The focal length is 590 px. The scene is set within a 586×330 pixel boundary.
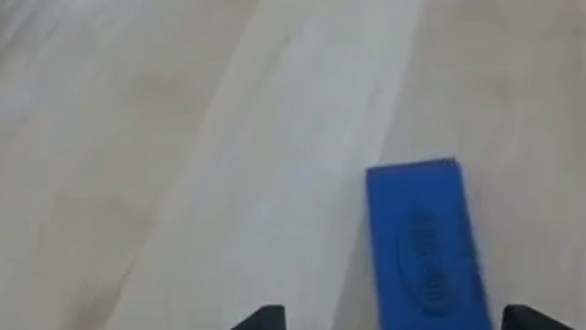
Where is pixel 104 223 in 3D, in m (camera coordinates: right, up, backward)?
(-0.043, -0.014, -0.137)

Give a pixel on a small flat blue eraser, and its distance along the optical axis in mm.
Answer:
[429, 271], 111 mm

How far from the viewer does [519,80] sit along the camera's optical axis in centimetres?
14.3

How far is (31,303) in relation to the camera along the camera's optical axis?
0.128 metres

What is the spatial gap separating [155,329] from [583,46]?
12.3 cm

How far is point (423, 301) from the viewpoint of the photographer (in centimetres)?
10.7

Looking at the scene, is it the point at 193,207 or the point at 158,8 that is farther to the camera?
the point at 158,8

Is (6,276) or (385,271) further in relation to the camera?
(6,276)

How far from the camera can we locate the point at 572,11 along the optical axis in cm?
15.4

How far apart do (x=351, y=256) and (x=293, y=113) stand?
4.3 cm

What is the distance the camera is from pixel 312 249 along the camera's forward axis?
0.408 ft

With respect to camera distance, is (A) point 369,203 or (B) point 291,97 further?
(B) point 291,97

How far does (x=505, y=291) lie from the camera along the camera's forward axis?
112mm

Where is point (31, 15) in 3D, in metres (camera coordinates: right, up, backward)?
(-0.077, 0.043, -0.186)

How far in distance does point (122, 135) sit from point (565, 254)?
0.354 feet

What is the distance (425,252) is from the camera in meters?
0.113

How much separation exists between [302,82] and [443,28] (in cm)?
4.1

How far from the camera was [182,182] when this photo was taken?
14.1cm
